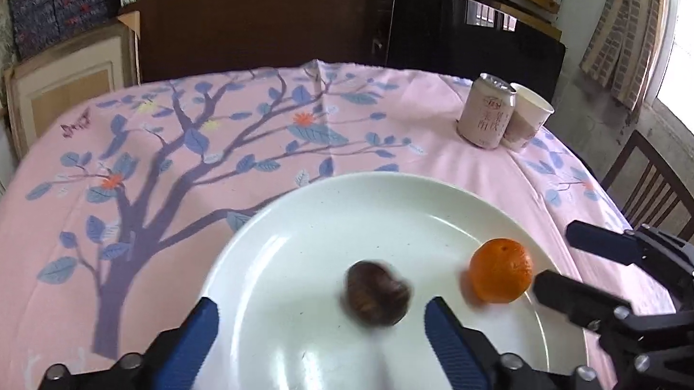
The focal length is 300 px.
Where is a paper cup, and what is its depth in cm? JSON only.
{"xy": [528, 115], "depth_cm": 30.0}
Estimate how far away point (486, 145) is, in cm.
33.6
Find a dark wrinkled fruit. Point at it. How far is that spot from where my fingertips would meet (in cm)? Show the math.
Where the fingertips would meet: pixel (320, 300), depth ≈ 13.1 cm
Dark wrinkled fruit: pixel (376, 300), depth ≈ 15.7 cm
Forward = object depth - fingertip depth = 15.7 - 13.1 = 2.6 cm
Right of the fingertips ≈ 3.1 cm
Down from the fingertips ≈ 0.8 cm
Total distance = √(forward² + right² + down²) = √(2.6² + 3.1² + 0.8²) = 4.1 cm
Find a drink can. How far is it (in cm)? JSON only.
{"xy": [486, 110], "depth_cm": 30.5}
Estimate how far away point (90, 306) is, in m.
0.157
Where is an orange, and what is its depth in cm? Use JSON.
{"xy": [501, 270], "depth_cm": 16.5}
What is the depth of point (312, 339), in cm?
16.1
